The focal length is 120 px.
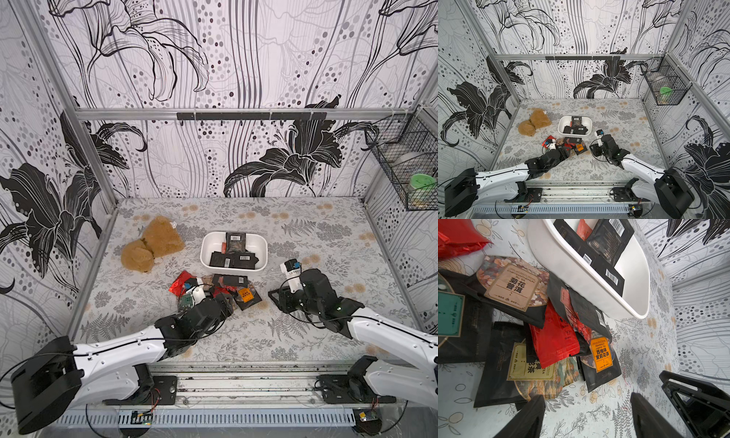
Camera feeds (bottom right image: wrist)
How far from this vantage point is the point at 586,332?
173 millimetres

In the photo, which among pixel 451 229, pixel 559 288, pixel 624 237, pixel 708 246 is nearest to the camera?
pixel 451 229

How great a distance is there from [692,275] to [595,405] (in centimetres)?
82.8

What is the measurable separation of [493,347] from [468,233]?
0.101 meters

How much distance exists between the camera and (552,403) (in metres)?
0.160

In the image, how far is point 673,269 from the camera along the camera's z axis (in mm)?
645

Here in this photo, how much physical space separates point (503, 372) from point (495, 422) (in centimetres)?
4.5

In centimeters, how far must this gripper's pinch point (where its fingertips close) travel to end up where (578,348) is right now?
6.9

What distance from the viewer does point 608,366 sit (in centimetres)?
20.9

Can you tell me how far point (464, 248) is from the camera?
0.118m

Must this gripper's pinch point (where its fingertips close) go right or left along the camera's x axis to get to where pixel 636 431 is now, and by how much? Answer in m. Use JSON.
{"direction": "right", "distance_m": 0.034}

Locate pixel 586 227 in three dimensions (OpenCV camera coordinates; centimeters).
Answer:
(0.5, -17.8, 23.2)

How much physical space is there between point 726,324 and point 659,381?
45.1 centimetres

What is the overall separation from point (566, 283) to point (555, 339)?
0.093 m

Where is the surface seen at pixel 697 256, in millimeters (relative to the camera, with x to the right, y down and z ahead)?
(529, -312, 571)

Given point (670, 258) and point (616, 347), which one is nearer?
point (616, 347)

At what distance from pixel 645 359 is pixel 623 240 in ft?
0.939

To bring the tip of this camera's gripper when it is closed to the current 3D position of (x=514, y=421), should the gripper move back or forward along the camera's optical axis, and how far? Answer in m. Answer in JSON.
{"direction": "back", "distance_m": 0.029}

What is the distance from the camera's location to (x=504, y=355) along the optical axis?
0.129m

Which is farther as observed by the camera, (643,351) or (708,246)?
(708,246)

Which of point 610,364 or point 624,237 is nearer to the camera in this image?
point 610,364

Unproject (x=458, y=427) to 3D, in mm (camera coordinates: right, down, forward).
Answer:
(-108, 79, 106)

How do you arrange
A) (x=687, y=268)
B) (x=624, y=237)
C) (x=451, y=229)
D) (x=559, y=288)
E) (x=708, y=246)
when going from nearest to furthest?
1. (x=451, y=229)
2. (x=559, y=288)
3. (x=624, y=237)
4. (x=708, y=246)
5. (x=687, y=268)

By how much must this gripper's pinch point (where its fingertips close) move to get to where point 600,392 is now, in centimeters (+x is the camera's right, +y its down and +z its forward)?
(2.7, 5.5, 12.3)

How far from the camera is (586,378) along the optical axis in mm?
183

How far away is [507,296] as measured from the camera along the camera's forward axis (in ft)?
0.409

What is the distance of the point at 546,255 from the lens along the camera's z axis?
0.156 metres
